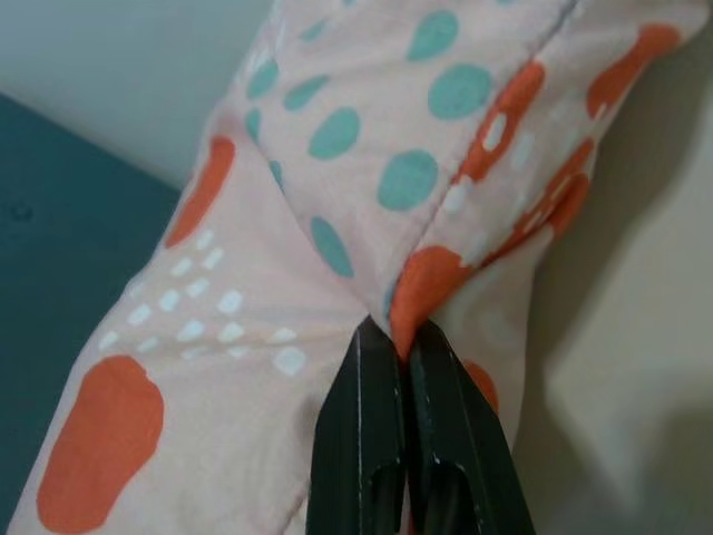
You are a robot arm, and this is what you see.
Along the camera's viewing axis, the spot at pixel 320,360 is 0.11 metres out.
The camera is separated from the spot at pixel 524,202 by 0.10 metres.
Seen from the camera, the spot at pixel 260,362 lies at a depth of 0.13 metres.
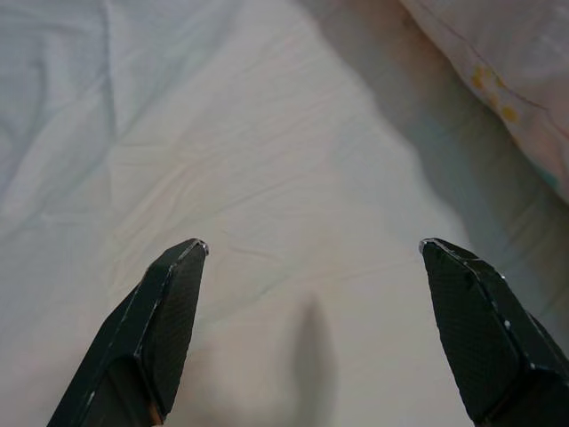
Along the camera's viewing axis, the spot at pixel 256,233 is 0.23 metres out.
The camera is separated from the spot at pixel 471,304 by 0.08 metres.
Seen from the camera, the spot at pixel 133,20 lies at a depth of 0.41 metres.
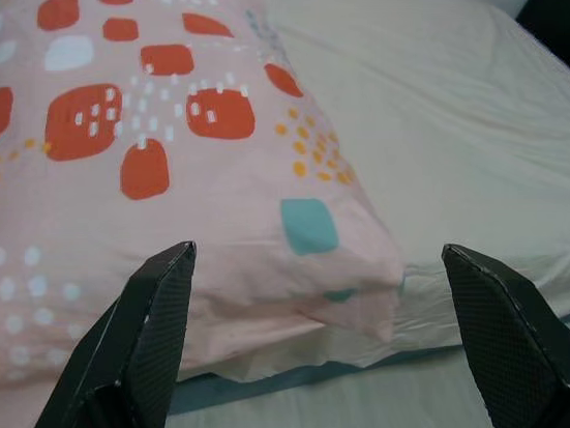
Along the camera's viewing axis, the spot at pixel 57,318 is 0.29 metres out.
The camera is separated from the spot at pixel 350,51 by 0.84 metres.
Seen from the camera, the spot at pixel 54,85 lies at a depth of 0.37 metres.
